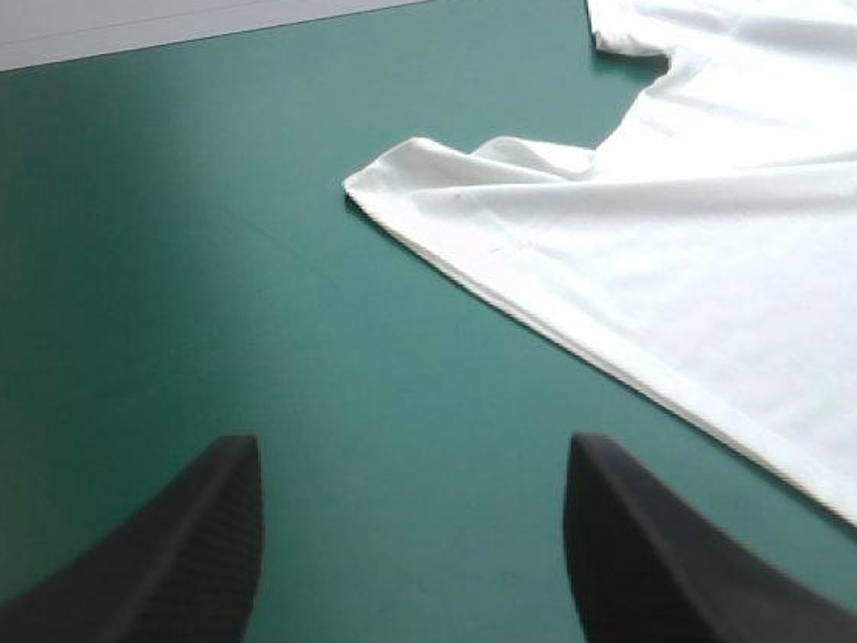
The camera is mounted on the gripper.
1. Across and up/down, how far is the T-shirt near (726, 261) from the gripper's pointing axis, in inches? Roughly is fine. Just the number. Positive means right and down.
[8, 3]
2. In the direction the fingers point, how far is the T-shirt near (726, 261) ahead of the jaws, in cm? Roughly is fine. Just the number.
34
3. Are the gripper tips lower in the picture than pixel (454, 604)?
no
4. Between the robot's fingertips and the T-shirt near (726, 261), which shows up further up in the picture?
the T-shirt near (726, 261)
